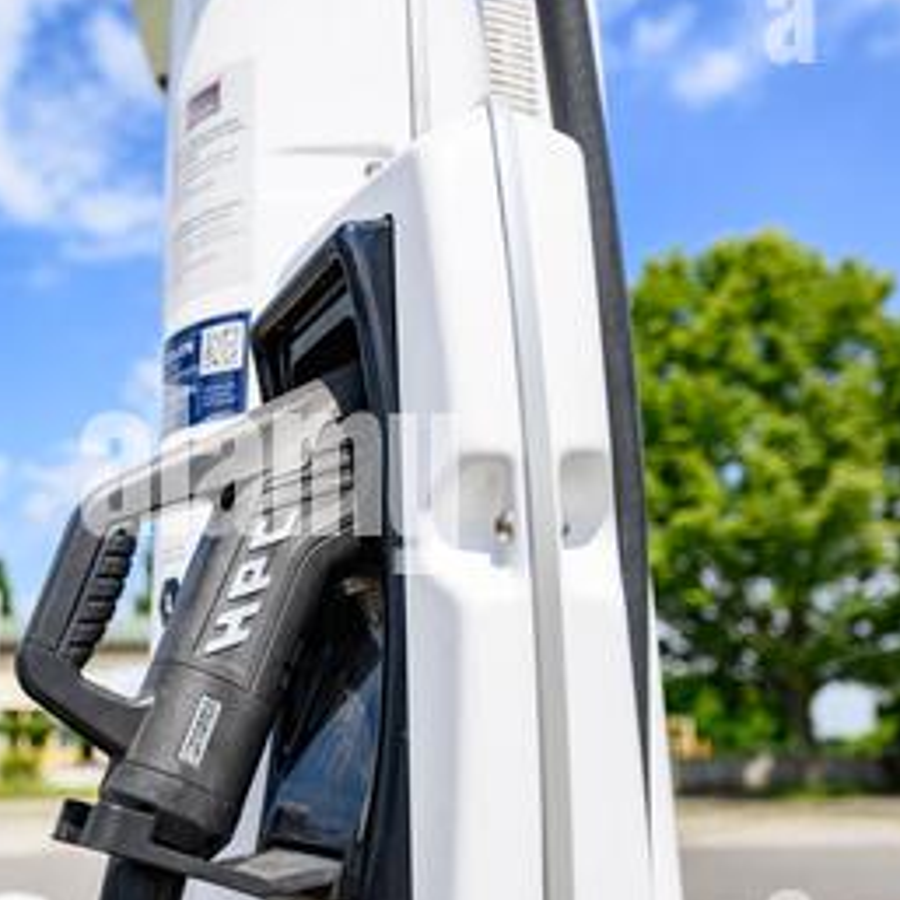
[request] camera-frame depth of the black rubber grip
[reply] I'd say 909 mm.
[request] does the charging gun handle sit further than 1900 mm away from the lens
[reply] No
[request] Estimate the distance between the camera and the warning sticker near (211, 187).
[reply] 1009 mm.
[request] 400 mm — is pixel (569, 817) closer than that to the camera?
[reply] No
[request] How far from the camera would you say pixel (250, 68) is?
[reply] Roughly 1002 mm from the viewpoint.
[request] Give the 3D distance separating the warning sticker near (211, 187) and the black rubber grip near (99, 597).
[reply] I get 317 mm.
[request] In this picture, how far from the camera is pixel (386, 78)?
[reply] Roughly 984 mm.
